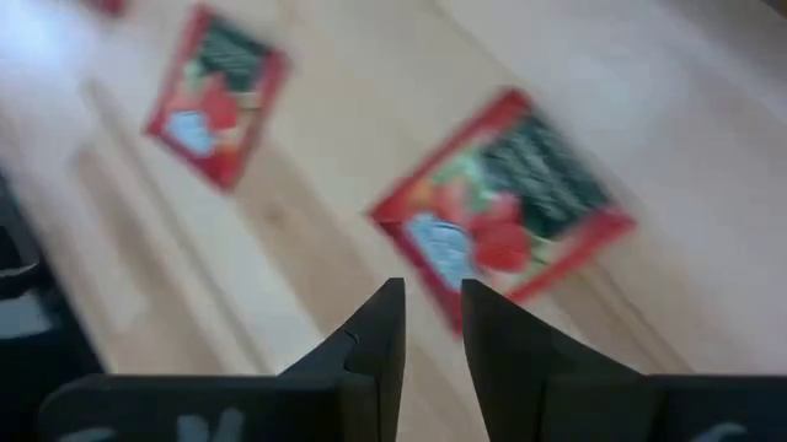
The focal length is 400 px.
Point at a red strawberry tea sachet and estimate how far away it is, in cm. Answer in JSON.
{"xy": [501, 214], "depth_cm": 15.1}
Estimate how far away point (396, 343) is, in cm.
7.5
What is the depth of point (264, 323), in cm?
19.4
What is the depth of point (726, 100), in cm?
12.6
